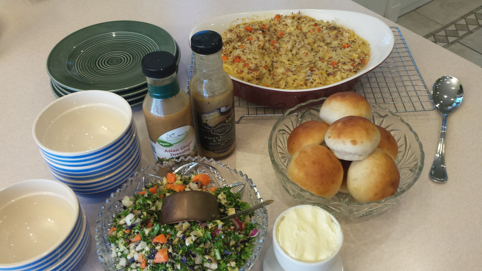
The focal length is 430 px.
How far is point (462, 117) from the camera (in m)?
0.704
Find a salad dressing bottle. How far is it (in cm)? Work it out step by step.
Pixel: (212, 97)
Endpoints: (205, 31), (218, 156)
Size in the image = √((218 - 205)² + (156 - 31)²) = 126 px
Physical size ≈ 16.9 cm
Depth = focal length · physical size / size in the image = 430 · 16.9 / 126 = 57.7 cm
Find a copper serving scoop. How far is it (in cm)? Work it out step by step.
Pixel: (196, 207)
Endpoints: (161, 208), (274, 200)
Size in the image = √((274 - 161)² + (208 - 200)²) = 113 px
Physical size ≈ 13.6 cm
Depth = focal length · physical size / size in the image = 430 · 13.6 / 113 = 51.8 cm
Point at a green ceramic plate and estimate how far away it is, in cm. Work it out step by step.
Pixel: (107, 55)
Endpoints: (46, 71), (173, 39)
Size in the image = √((173 - 46)² + (71 - 39)²) = 131 px
Physical size ≈ 23.8 cm
Depth = focal length · physical size / size in the image = 430 · 23.8 / 131 = 78.1 cm
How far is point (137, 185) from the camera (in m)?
0.580
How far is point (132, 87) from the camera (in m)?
0.693
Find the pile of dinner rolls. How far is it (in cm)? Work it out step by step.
Pixel: (344, 152)
Endpoints: (296, 127), (399, 181)
Size in the image = √((399 - 296)² + (181 - 127)²) = 116 px
Physical size ≈ 14.9 cm
Depth = focal length · physical size / size in the image = 430 · 14.9 / 116 = 55.2 cm
